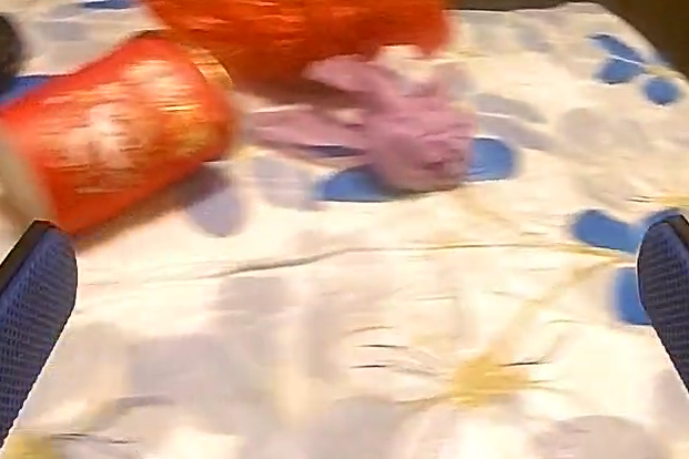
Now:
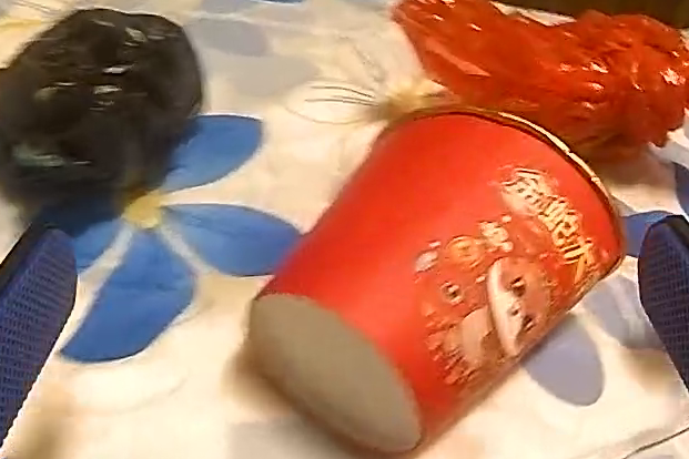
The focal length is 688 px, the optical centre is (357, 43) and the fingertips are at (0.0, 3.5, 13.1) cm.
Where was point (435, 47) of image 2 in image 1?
[163, 10]
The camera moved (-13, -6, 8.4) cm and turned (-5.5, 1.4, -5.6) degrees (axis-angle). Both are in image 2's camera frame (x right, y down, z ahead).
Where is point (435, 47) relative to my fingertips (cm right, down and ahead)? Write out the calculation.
Match in image 1: (163, 10)
Lens distortion: small
Without the rotation = (163, 10) rotated by (5.5, -1.4, 5.6) degrees = (150, -77)
Disparity in x = 150 − 435 = -285 px
Pixels from centre = 150 − 357 = -207 px
Depth = (focal length × move right − pixels from centre × move ahead) ÷ disparity = (688 × (-13) − (-207) × 8.4) ÷ (-285) = (-8944 − (-1738.8)) ÷ (-285) = -7205.2 ÷ (-285) = 25.3 cm
Right of the camera = (x − centre x) × depth ÷ focal length = (435 − 357) × 25.3 ÷ 688 = 2.9 cm
Down from the camera = (y − centre y) × depth ÷ focal length = (47 − 43) × 25.3 ÷ 688 = 0.1 cm
Offset = (right, down, depth) − fingertips = (2.9, 0.1, 25.3) − (0.0, 3.5, 13.1) = (2.9, -3.4, 12.2) cm
Between the fingers? no
